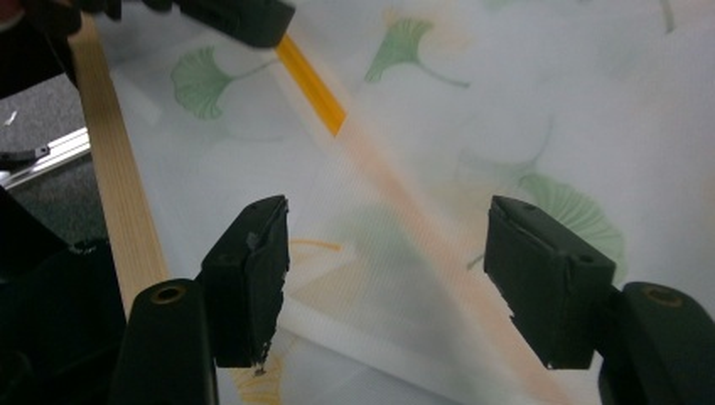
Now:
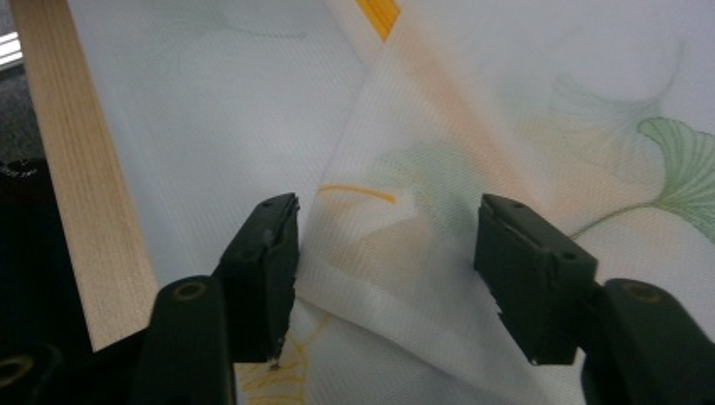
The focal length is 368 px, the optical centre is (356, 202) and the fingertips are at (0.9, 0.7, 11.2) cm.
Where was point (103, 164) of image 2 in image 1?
[147, 239]
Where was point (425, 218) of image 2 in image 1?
[363, 261]
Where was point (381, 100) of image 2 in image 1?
[333, 178]
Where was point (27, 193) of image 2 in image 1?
[89, 265]
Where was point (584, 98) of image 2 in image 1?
[480, 164]
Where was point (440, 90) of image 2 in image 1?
[375, 168]
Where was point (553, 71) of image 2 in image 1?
[457, 147]
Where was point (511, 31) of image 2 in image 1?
[426, 121]
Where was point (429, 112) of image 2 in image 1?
[367, 184]
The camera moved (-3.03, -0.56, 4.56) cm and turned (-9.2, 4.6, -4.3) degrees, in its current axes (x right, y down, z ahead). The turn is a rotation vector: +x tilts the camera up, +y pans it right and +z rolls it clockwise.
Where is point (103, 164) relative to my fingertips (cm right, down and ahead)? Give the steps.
Same point in image 1: (147, 239)
Lens distortion: small
Corrected for the turn = (147, 239) rotated by (9.2, -4.6, 4.3) degrees = (106, 162)
Disparity in x = 106 - 103 = 3 px, too small to triangulate
Depth: about 13.2 cm
Right of the camera = (x - centre x) * depth / focal length = (103 - 356) * 13.2 / 368 = -9.1 cm
Down from the camera = (y - centre y) * depth / focal length = (164 - 202) * 13.2 / 368 = -1.4 cm
Offset = (right, down, depth) - fingertips = (-9.1, -1.4, 13.2) - (0.9, 0.7, 11.2) = (-10.0, -2.1, 2.0) cm
Would closing now pinch that exact spot? no
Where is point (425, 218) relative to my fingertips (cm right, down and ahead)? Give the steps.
Same point in image 1: (363, 261)
Lens distortion: small
Corrected for the turn = (363, 261) rotated by (9.2, -4.6, 4.3) degrees = (331, 201)
Disparity in x = 331 - 425 = -94 px
Pixels from centre = 331 - 356 = -25 px
Depth = (focal length * move right - pixels from centre * move ahead) / disparity = (368 * (-3.03) - (-25) * 4.56) / (-94) = (-1115.04 - (-114)) / (-94) = -1001.04 / (-94) = 10.6 cm
Right of the camera = (x - centre x) * depth / focal length = (425 - 356) * 10.6 / 368 = 2.0 cm
Down from the camera = (y - centre y) * depth / focal length = (218 - 202) * 10.6 / 368 = 0.5 cm
Offset = (right, down, depth) - fingertips = (2.0, 0.5, 10.6) - (0.9, 0.7, 11.2) = (1.1, -0.2, -0.6) cm
Would closing now pinch that exact spot? yes
